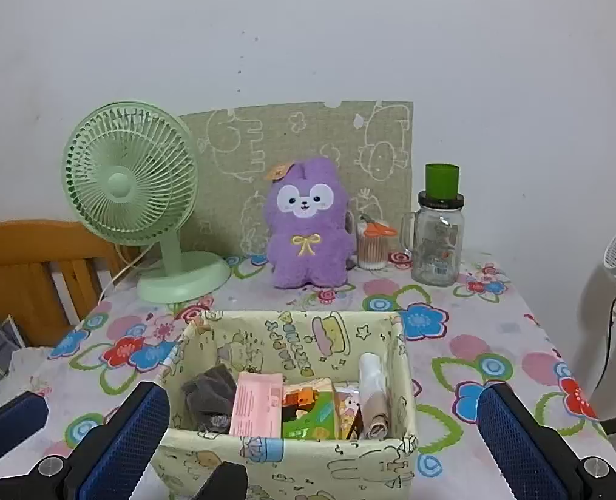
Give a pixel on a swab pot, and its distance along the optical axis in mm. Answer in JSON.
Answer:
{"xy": [374, 247], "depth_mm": 620}

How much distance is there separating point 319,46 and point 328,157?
0.665 ft

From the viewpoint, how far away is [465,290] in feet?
1.784

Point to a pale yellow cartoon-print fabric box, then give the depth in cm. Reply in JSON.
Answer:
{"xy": [289, 477], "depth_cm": 21.4}

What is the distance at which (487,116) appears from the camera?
59.2 cm

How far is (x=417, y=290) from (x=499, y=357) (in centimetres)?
18.5

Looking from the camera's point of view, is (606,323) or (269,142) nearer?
(269,142)

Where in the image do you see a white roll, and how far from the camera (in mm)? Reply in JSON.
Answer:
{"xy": [372, 392], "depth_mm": 283}

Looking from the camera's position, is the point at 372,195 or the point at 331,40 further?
the point at 372,195

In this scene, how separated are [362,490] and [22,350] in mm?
792

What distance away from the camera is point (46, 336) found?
33.48 inches

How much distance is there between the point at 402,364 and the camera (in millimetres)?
264

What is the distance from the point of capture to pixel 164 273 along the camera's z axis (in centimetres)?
63.2

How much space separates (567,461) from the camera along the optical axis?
59 millimetres

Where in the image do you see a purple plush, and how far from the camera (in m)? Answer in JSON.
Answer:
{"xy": [308, 229], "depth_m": 0.576}

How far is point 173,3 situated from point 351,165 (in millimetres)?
464

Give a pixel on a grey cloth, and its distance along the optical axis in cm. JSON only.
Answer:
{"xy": [210, 398], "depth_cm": 27.2}

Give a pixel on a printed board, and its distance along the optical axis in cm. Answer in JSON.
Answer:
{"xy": [301, 138], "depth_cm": 64.5}

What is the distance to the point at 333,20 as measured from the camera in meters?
0.558

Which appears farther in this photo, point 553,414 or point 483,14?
point 483,14

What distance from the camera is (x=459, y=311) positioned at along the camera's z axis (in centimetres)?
49.5

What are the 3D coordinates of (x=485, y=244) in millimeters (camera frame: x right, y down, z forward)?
(349, -16, 681)

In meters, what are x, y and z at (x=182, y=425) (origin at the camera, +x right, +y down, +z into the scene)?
(-0.106, 0.145, 0.276)
